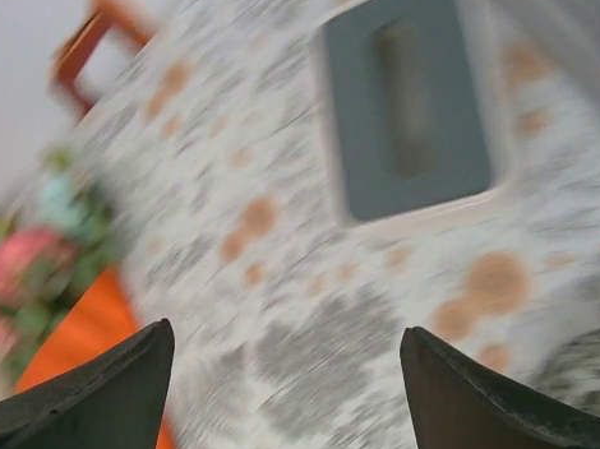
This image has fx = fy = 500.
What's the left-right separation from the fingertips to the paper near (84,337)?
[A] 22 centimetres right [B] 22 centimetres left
[B]

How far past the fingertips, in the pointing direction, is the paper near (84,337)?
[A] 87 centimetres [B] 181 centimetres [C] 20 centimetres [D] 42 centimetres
[C]

